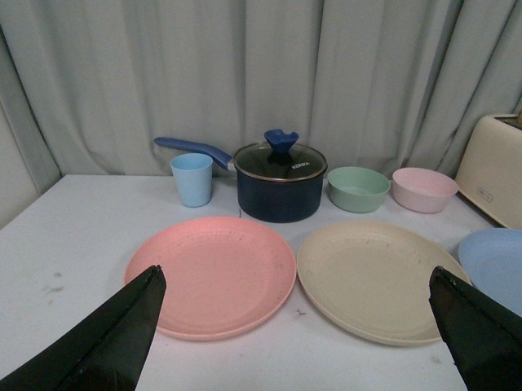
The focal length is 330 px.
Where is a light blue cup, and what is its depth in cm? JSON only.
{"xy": [191, 167], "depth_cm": 62.2}
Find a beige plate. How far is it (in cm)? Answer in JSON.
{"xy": [364, 270], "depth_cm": 46.4}
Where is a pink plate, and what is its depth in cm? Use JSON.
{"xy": [229, 268], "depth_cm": 47.3}
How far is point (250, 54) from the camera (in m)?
0.56
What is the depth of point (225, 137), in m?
0.65
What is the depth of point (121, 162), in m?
0.69
